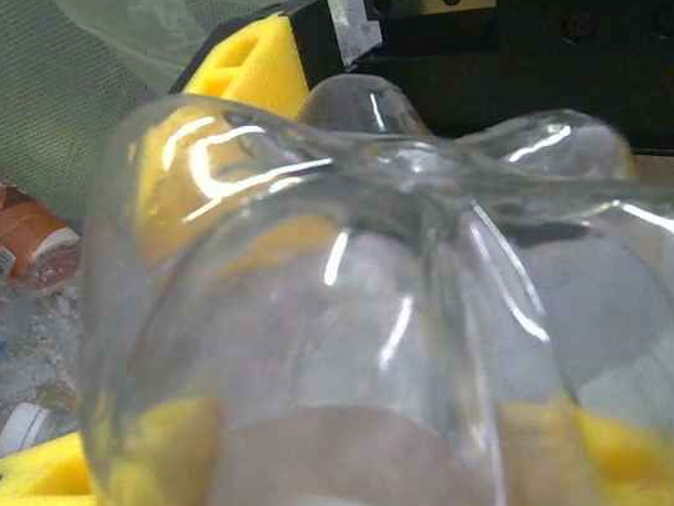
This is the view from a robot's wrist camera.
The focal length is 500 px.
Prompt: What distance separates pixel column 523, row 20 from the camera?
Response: I'd estimate 10.2cm.

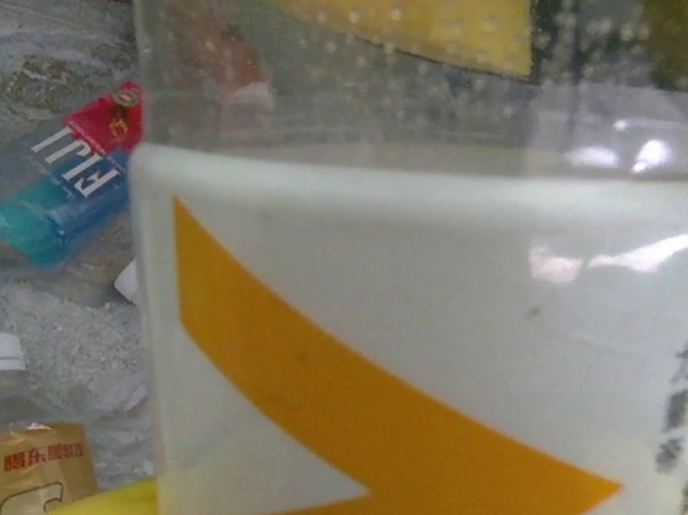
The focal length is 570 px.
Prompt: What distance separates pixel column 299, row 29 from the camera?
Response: I'd estimate 5.2cm.

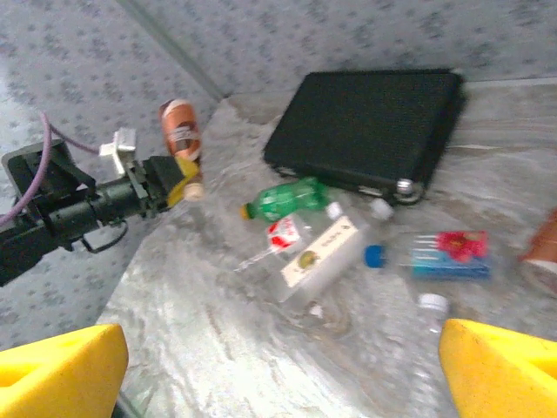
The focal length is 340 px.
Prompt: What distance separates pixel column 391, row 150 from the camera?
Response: I'd estimate 47.9cm.

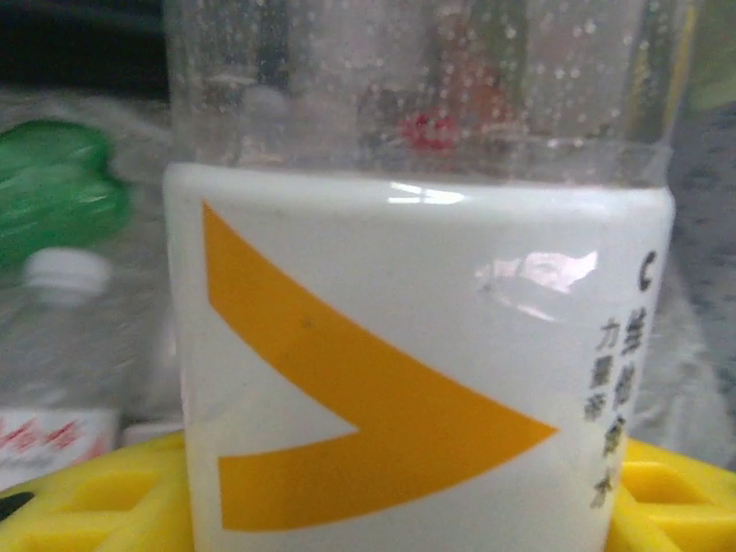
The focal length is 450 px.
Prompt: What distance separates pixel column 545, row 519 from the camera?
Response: I'd estimate 4.8cm.

